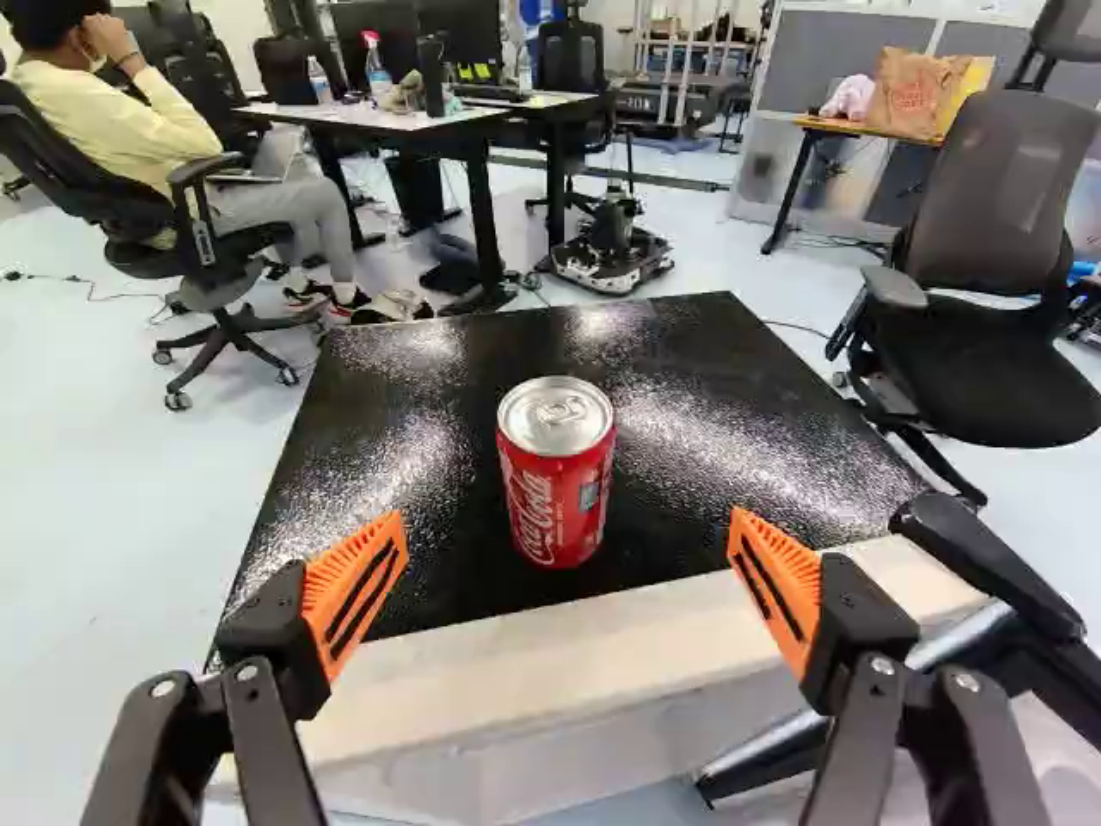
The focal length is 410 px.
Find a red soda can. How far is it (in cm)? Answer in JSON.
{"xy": [559, 491], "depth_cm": 19.1}
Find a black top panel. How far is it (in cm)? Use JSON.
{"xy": [740, 415], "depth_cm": 34.1}
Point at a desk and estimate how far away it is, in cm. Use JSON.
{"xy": [422, 126], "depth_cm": 139.7}
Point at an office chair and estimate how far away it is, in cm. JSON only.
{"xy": [998, 258], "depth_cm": 103.3}
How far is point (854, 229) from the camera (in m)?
2.773
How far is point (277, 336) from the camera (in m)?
1.872
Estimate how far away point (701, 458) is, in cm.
30.7
